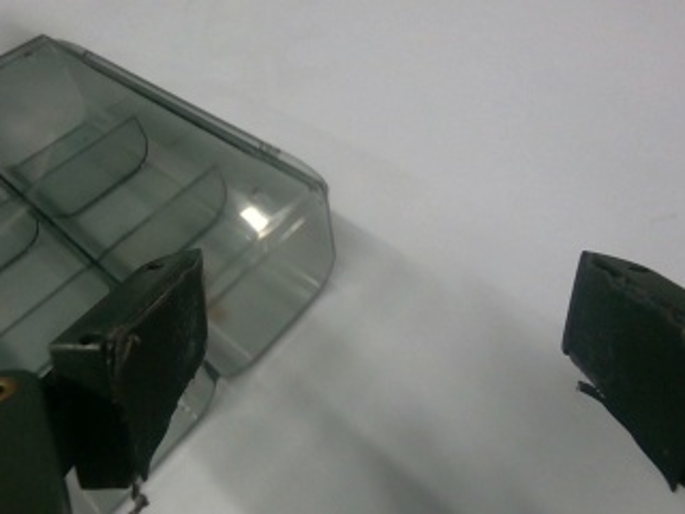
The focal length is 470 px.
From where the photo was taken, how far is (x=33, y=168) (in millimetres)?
234

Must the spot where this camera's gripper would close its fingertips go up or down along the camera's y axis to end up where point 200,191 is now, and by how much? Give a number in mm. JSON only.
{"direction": "up", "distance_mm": 38}

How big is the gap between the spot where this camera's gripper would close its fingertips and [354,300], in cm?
6.2

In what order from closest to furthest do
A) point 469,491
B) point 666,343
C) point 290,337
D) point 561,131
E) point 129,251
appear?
point 666,343 → point 469,491 → point 290,337 → point 129,251 → point 561,131

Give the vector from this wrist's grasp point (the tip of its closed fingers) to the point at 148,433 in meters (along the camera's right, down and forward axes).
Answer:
(-0.038, 0.019, -0.042)

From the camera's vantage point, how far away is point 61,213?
0.689 ft

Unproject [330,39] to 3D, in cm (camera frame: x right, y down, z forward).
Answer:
(-0.7, -13.5, 28.8)

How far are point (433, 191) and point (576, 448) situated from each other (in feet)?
0.368

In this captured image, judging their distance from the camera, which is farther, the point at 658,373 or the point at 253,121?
the point at 253,121

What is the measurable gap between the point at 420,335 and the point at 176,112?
0.126 metres

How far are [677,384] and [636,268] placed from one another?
0.024m

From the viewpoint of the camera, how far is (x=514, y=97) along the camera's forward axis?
23.8 cm

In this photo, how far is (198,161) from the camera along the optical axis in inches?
7.81

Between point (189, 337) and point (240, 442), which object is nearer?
point (189, 337)

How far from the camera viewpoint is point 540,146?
0.216 metres

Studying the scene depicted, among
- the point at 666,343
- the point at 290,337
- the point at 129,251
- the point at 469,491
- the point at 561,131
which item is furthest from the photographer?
the point at 561,131

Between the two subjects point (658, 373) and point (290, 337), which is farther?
point (290, 337)

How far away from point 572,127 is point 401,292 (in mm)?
125

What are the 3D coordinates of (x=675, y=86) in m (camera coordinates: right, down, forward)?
(0.167, -0.085, 0.233)

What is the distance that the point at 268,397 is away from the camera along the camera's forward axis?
154 mm

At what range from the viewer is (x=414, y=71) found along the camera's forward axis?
0.852 ft

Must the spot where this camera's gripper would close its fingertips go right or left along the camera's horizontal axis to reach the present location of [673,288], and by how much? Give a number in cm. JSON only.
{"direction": "right", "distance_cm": 4.7}

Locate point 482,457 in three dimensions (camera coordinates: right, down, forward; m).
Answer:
(0.042, 0.060, 0.139)

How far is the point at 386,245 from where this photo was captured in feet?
0.617

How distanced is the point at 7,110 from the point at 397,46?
0.687ft

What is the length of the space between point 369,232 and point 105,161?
0.452 ft

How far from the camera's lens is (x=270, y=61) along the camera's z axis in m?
0.280
